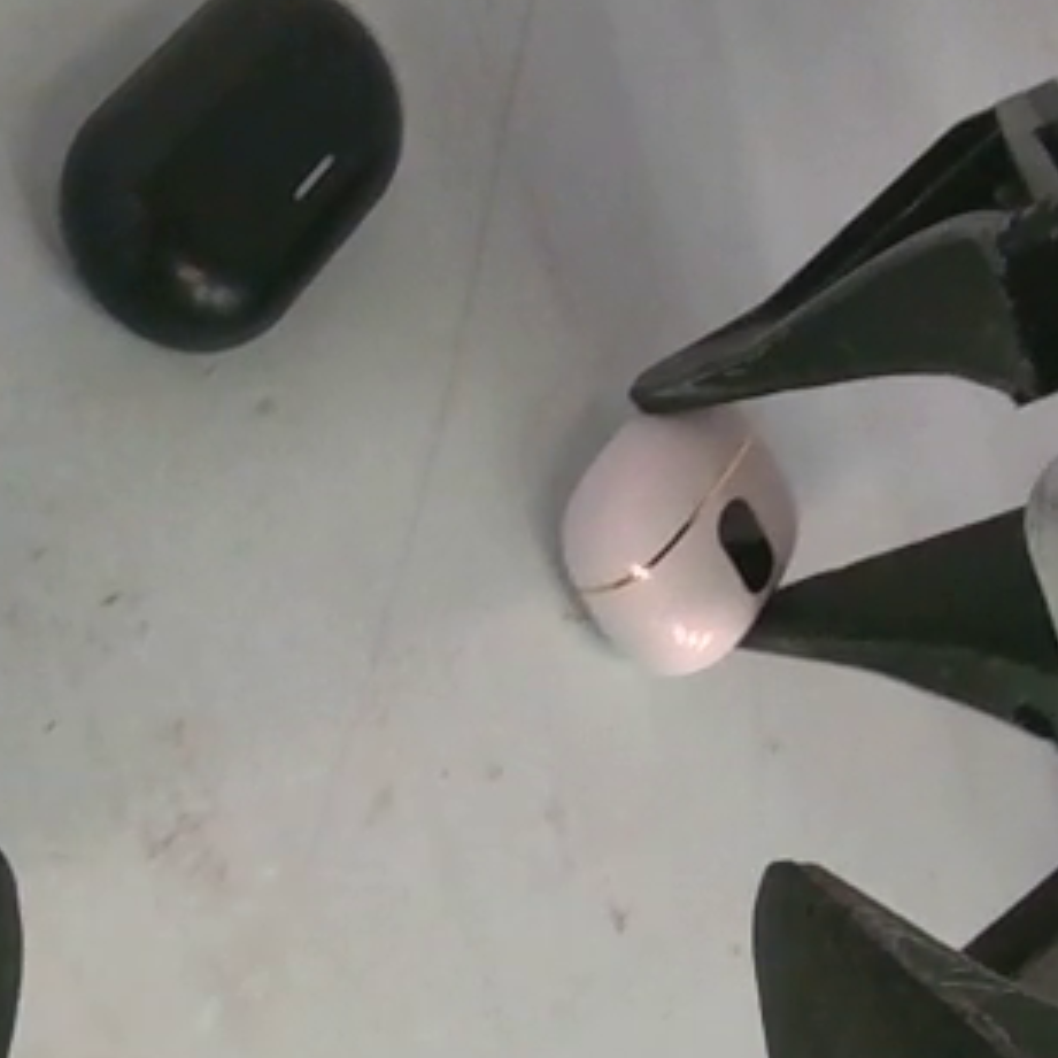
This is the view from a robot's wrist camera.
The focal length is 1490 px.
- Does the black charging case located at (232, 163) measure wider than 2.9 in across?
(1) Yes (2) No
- (2) No
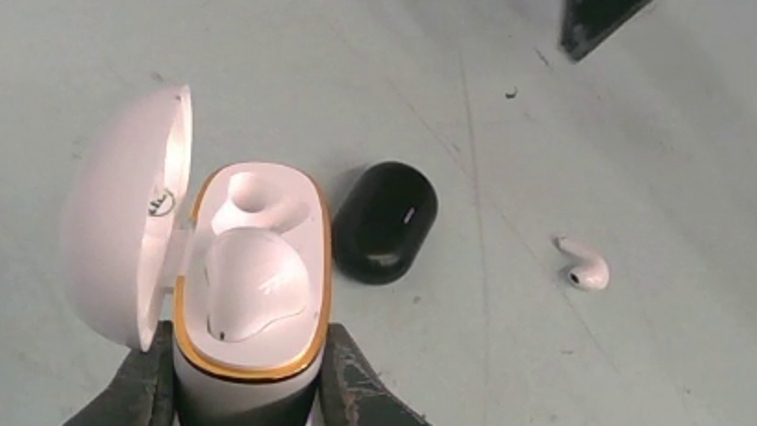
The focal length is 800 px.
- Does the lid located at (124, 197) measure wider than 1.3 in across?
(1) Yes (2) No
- (2) No
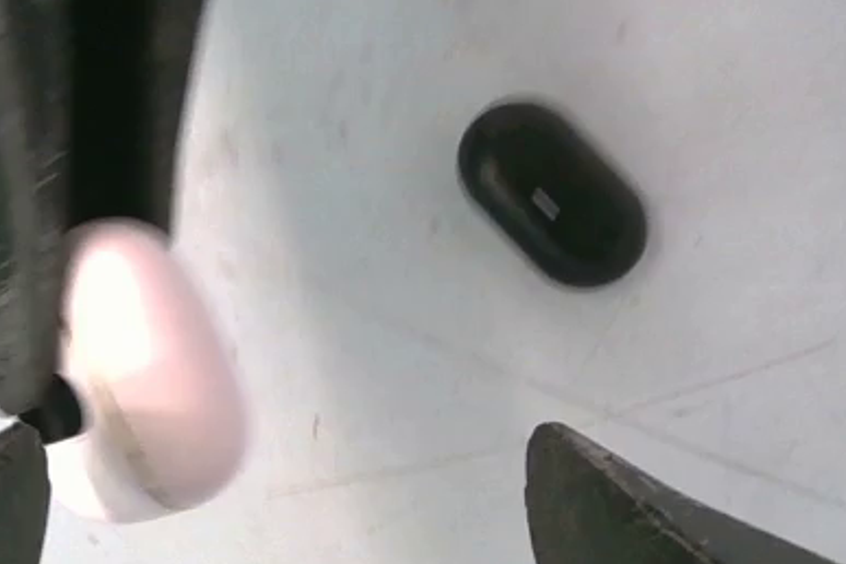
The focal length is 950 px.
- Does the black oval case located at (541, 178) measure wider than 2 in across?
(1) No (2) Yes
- (1) No
